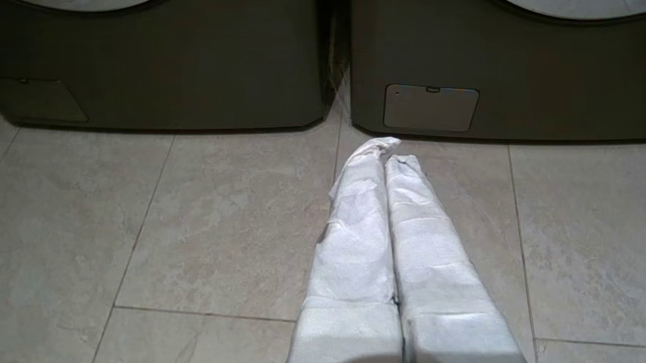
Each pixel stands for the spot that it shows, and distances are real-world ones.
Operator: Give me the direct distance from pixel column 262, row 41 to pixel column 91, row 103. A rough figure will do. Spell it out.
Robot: thirty-nine centimetres
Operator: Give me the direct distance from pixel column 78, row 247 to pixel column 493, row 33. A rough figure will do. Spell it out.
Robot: eighty-one centimetres
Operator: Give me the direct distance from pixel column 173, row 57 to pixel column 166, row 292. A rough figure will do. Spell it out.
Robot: forty-one centimetres
